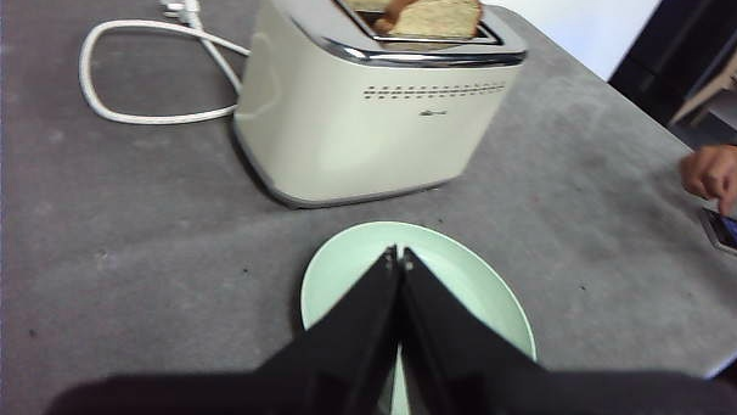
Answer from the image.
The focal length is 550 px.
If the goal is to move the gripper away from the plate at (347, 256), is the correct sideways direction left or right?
right
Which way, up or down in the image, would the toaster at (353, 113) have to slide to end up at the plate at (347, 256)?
down
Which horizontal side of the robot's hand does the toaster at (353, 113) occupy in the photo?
left
